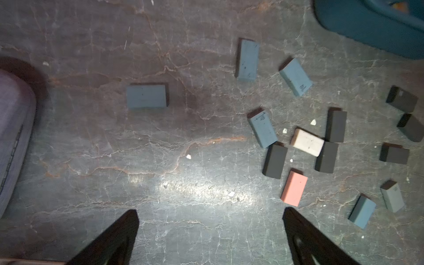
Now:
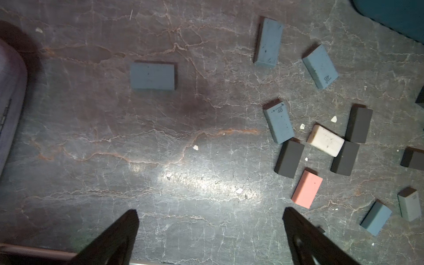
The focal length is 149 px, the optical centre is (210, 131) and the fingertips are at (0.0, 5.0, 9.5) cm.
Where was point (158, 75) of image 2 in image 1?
[151, 94]
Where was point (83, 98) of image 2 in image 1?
[85, 119]
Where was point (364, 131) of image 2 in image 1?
[341, 131]
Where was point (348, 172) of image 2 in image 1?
[331, 170]
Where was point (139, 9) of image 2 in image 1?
[132, 40]
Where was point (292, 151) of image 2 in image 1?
[277, 154]
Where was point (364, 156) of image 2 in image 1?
[344, 154]
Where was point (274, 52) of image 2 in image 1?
[253, 68]
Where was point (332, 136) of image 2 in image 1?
[312, 137]
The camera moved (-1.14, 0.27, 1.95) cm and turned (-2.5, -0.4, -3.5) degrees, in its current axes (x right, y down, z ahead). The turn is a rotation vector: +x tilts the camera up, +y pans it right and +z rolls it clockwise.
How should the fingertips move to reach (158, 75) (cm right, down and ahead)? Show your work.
Match in image 1: (151, 94)
Lens distortion: small, but non-square pixels can throw off triangulation
Estimated depth: about 15.6 cm
Right of the camera: about -5.4 cm
Down from the camera: about -5.5 cm
From the fingertips = (right, down, depth) - fingertips = (-5.4, -5.5, 15.6) - (0.0, 5.0, 9.5) = (-5.4, -10.5, 6.1) cm
Would closing now pinch that exact spot? no
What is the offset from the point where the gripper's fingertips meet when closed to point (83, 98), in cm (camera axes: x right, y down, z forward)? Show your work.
Match in image 1: (85, 119)
Lens distortion: small
Corrected for the turn = (85, 119) rotated by (2.5, 0.4, 3.5) degrees = (87, 105)
Shift in y = 105 - 98 = 7 px, too small to triangulate
Estimated depth: about 15.7 cm
Right of the camera: about -13.4 cm
Down from the camera: about -3.3 cm
From the fingertips = (right, down, depth) - fingertips = (-13.4, -3.3, 15.7) - (0.0, 5.0, 9.5) = (-13.4, -8.3, 6.2) cm
Would closing now pinch that exact spot? no
